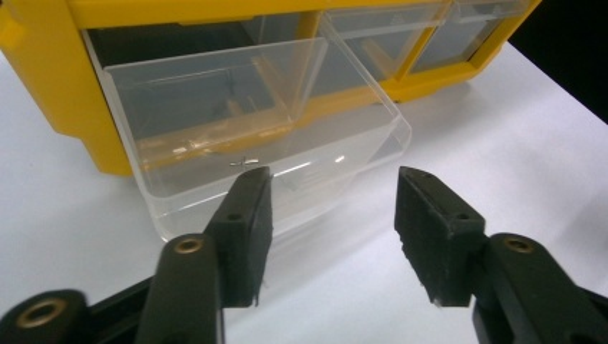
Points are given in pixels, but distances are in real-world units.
Prompt: Work out how far the spot at (545, 78) is from the spot at (443, 91).
Response: ~19.0 cm

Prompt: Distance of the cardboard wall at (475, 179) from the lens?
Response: The camera can't see the cardboard wall from here.

Prompt: Tell me if the spot at (340, 76) is farther away than the spot at (482, 146). Answer yes or no.
Response: no

